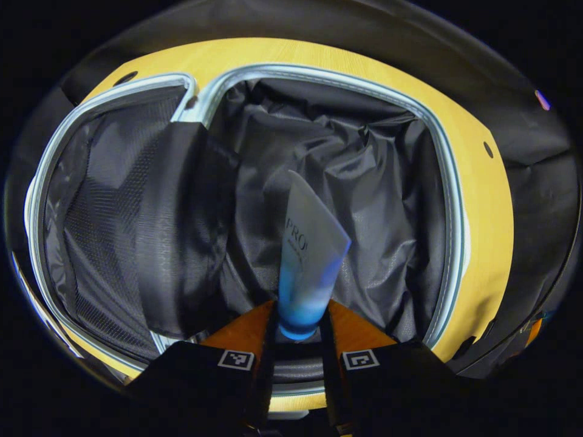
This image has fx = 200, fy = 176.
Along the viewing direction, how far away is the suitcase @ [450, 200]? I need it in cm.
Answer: 12.7
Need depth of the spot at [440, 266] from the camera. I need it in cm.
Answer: 13.1
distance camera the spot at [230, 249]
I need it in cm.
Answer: 14.4
